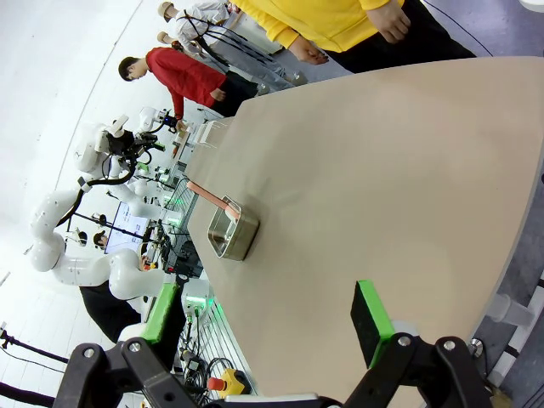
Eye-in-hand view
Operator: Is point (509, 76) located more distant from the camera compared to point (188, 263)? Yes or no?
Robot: No.
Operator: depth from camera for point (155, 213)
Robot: 211.9 cm.
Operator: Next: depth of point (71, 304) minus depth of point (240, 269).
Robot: 263.6 cm.
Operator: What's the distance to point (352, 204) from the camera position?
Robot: 45.8 cm.
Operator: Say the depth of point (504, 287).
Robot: 84.0 cm.
